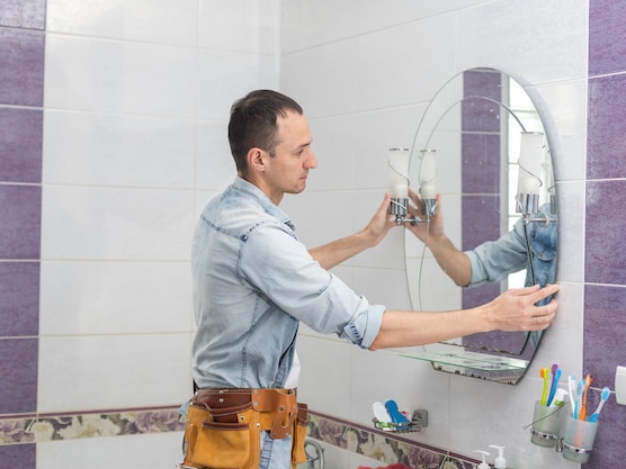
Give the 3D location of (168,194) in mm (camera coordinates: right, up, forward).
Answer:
(-512, 143, 3152)

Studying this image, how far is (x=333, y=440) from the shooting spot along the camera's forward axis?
3.02 m

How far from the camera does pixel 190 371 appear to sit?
3182mm

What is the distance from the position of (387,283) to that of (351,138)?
0.51 meters

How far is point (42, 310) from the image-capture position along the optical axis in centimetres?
296

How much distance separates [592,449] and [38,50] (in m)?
2.11

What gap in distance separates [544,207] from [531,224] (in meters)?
0.05

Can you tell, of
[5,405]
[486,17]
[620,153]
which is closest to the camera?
[620,153]

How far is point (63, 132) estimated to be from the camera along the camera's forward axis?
2.99 m

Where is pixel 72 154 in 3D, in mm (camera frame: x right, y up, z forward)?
(-812, 270, 3006)

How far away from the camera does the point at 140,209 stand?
10.2ft

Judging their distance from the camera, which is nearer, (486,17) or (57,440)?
(486,17)

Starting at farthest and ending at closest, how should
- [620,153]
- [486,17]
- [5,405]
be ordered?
[5,405], [486,17], [620,153]

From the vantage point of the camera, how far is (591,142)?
6.90ft

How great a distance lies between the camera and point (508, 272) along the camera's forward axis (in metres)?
2.29

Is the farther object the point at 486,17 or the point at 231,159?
the point at 231,159

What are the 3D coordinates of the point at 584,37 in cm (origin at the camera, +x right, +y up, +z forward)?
(64, 46, 211)

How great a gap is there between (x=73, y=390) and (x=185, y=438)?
85cm

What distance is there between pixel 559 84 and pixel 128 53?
5.12ft

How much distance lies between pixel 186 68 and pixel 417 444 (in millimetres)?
1542

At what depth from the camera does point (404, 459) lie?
2664mm

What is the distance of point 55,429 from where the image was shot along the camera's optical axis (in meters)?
2.97

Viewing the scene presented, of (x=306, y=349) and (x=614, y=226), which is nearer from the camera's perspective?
(x=614, y=226)
